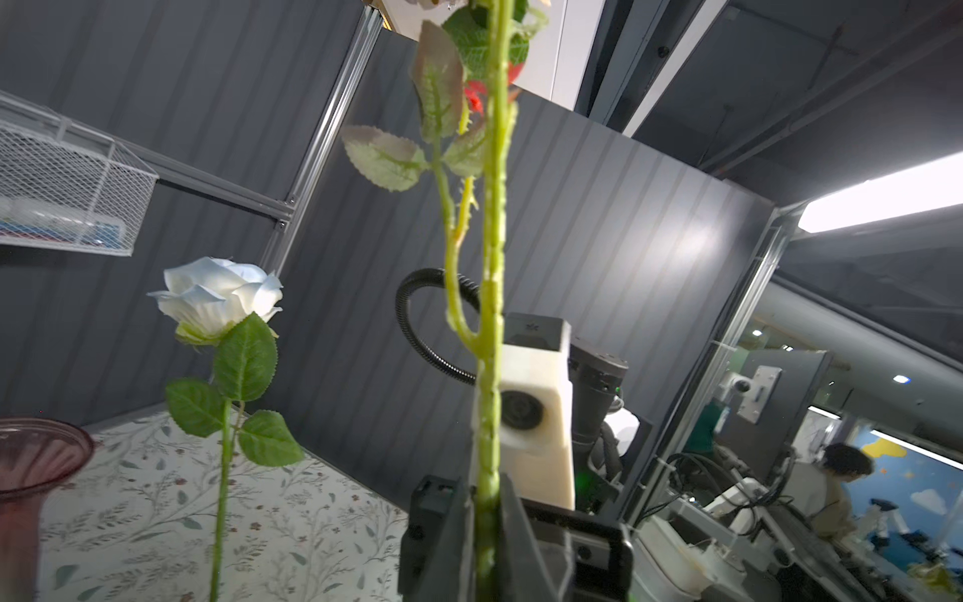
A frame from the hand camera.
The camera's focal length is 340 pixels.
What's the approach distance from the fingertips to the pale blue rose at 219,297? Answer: 14.5 cm.
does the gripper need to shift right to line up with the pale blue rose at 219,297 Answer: No.
